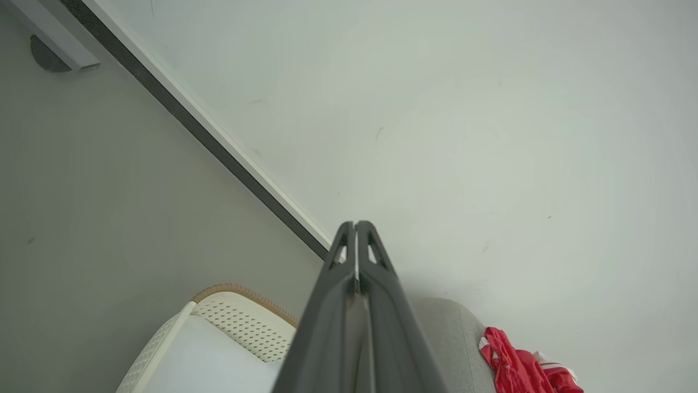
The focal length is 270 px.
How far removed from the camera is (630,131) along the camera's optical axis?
0.503 meters

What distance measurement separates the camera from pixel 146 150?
21.18 inches

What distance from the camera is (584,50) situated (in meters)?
0.442

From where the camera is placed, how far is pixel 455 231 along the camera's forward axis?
0.708 meters

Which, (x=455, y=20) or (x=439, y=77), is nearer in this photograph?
(x=455, y=20)

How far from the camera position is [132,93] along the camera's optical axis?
1.846 ft

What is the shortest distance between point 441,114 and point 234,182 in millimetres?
526

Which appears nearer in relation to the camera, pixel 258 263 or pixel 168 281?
pixel 168 281

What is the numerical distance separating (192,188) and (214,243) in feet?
0.442

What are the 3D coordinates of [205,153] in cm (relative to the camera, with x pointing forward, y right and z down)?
(65.5, -35.6, -13.5)

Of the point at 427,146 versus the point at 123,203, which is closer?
the point at 123,203

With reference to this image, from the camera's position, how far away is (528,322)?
877 mm

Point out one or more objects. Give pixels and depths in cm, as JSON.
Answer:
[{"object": "seat", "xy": [452, 338], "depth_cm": 60.2}, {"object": "clothing", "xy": [518, 365], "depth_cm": 56.3}, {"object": "basket", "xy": [239, 317], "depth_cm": 44.9}]

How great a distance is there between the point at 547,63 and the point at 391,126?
298mm

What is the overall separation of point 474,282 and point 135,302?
831 millimetres

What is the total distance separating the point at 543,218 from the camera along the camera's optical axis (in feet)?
2.112

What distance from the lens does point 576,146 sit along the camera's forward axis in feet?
1.759

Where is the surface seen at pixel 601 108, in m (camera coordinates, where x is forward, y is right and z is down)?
(0.489, 0.485, -0.191)
